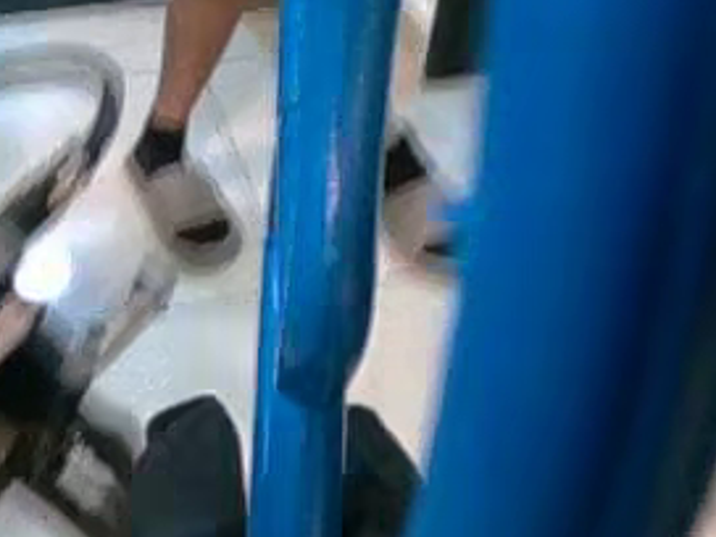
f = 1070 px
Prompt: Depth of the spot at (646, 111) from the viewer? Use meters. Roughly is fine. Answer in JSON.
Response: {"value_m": 0.06}

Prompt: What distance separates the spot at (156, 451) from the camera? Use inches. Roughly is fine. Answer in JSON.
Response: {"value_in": 3}

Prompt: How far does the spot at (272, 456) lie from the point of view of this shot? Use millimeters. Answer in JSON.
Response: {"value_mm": 71}

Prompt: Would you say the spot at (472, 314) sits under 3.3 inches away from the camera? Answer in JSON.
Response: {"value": true}

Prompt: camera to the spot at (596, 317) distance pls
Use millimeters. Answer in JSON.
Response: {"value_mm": 60}

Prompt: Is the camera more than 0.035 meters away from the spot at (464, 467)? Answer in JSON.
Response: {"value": true}

